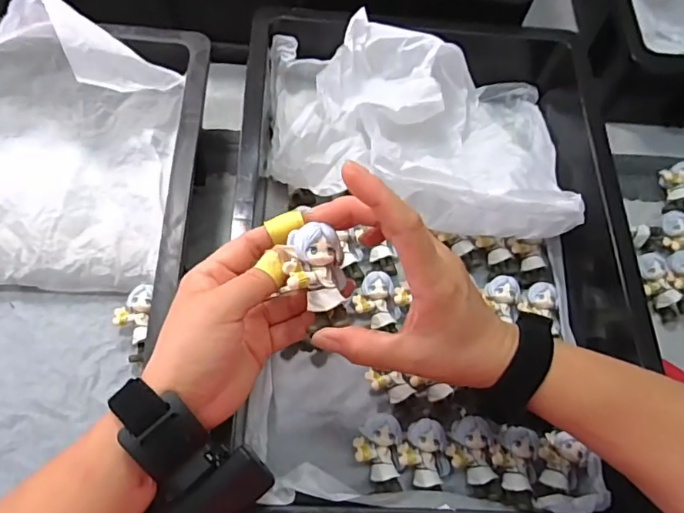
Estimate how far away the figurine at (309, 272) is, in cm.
30.3
